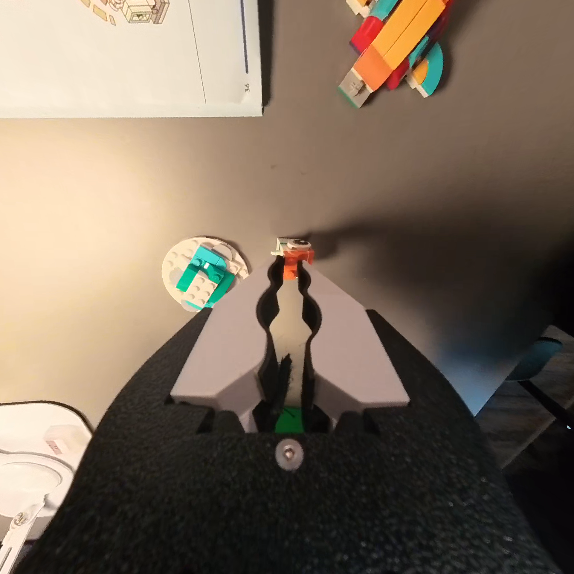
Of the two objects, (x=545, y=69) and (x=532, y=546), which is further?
(x=545, y=69)

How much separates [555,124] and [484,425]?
229.2 centimetres

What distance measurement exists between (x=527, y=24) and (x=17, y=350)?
41.3 cm

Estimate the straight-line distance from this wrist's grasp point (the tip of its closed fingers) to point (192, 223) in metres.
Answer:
0.073

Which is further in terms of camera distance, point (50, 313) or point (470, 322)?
point (470, 322)

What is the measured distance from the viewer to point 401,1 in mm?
105

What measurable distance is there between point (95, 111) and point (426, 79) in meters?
0.181

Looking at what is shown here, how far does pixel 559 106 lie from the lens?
5.96 inches

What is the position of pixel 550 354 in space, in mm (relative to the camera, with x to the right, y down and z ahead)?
(459, 118, 419)

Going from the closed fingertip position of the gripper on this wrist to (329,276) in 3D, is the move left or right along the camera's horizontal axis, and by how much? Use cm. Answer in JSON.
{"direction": "right", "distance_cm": 3.5}

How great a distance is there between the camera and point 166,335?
209 millimetres

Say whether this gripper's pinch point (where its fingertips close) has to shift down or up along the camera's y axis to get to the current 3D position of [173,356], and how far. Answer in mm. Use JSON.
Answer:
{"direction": "down", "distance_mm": 37}

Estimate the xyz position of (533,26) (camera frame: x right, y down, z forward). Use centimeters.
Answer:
(13.4, -14.2, 13.1)

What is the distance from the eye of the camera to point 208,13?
0.370 feet

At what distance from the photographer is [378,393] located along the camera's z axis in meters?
0.066

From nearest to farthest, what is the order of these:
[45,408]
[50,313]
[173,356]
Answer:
[173,356], [50,313], [45,408]

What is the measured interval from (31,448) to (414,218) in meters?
0.439

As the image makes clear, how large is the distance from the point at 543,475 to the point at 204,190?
1.123ft

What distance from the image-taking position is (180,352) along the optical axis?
0.076 metres

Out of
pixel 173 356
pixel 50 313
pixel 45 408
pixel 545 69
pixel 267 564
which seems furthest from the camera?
pixel 45 408

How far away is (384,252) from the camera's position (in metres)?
0.190

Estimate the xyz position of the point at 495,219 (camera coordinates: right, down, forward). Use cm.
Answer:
(16.0, -5.2, 18.4)

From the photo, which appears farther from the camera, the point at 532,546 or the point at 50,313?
the point at 50,313

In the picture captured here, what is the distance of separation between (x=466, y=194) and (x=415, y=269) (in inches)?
2.49

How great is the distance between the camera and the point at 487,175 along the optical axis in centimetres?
16.8

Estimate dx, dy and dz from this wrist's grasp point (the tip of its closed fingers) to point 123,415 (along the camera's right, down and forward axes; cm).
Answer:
(-4.1, 4.7, -9.2)

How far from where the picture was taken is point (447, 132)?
15.3 cm
